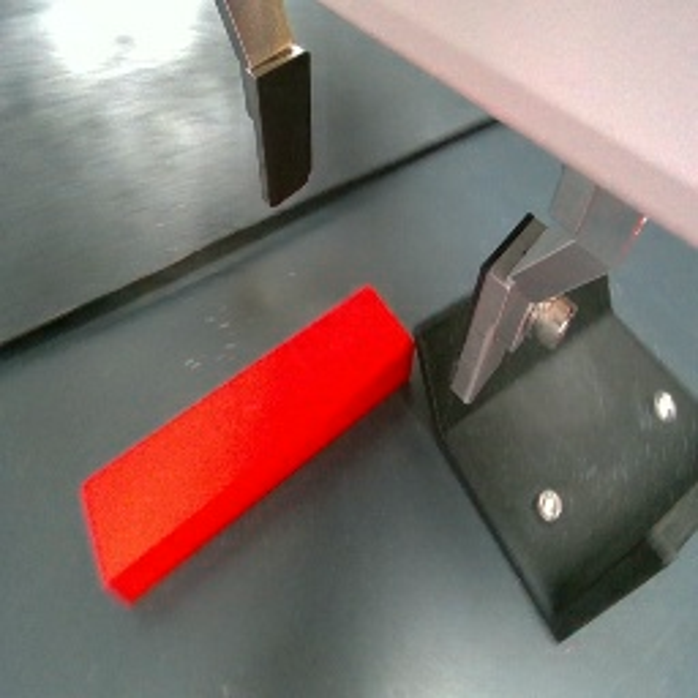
Q: Which is further off, pixel (173, 214) or pixel (402, 579)?
1. pixel (402, 579)
2. pixel (173, 214)
A: 2.
Q: how far between pixel (284, 249) and pixel (325, 459)
1. 3.2 in
2. 4.5 in
3. 6.4 in
A: 2.
Q: Pixel (426, 653) is how far from the camera?
1. 6.5 in
2. 10.4 in
3. 4.1 in
A: 1.
Q: Could you work out the distance between pixel (426, 653) and pixel (473, 140)?
1. 19.8 in
2. 10.8 in
3. 36.3 in
A: 2.
